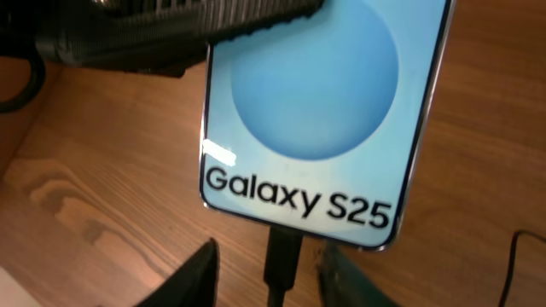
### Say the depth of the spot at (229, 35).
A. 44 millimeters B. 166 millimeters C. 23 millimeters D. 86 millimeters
D

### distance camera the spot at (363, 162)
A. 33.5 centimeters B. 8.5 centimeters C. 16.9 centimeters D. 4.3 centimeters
B

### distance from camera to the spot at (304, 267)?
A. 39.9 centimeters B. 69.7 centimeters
A

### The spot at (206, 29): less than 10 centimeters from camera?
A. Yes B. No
A

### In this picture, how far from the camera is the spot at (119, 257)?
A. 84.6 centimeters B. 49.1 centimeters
B

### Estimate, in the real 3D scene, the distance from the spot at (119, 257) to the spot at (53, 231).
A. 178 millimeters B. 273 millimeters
A

